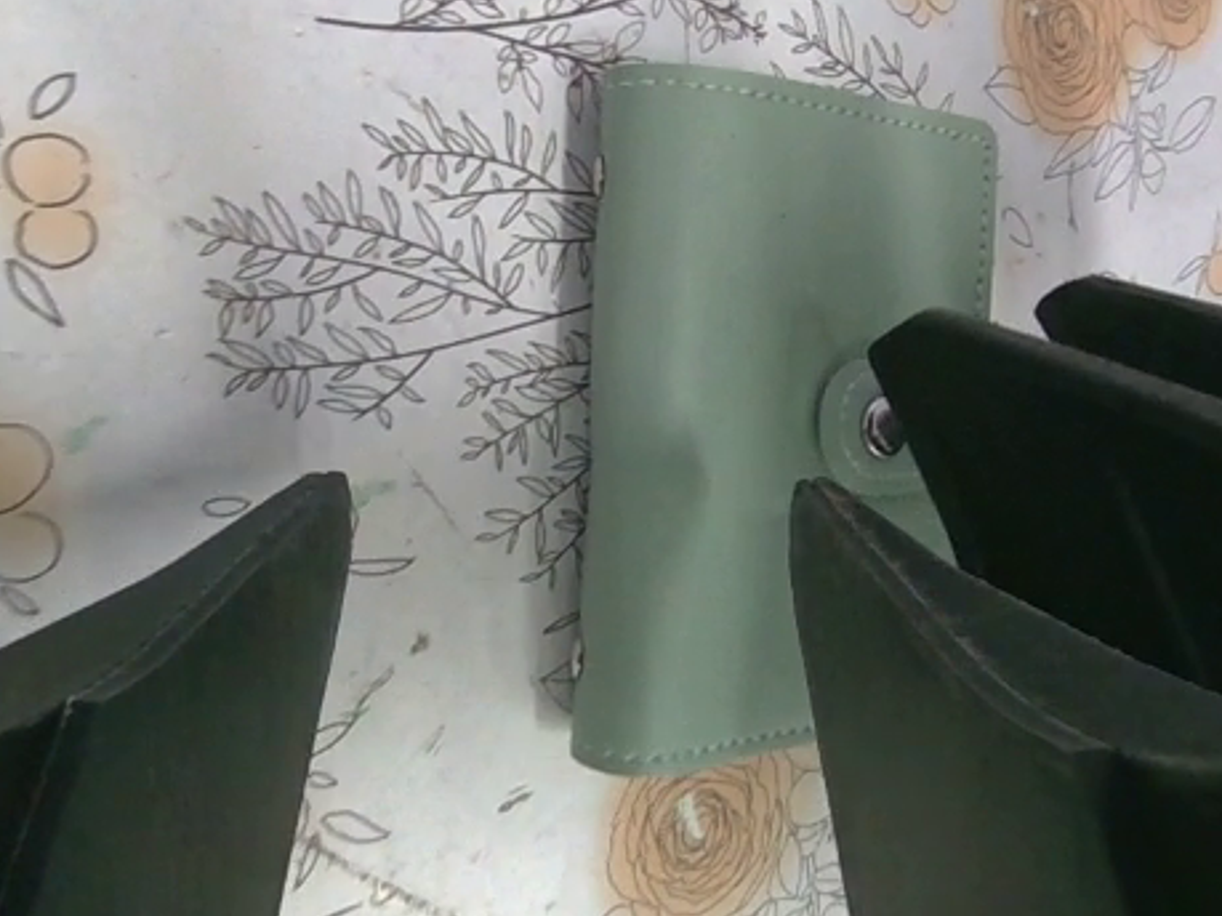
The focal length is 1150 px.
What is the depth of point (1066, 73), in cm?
23.6
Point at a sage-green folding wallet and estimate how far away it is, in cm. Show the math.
Pixel: (797, 195)
Opposite edges: (768, 749), (802, 87)
Apparent size = √((802 - 768)² + (749 - 87)²) = 663 px
True size ≈ 10.3 cm
Depth = focal length × true size / apparent size = 1150 × 10.3 / 663 = 17.9 cm
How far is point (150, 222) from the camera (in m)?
0.144
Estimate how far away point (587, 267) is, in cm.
17.8
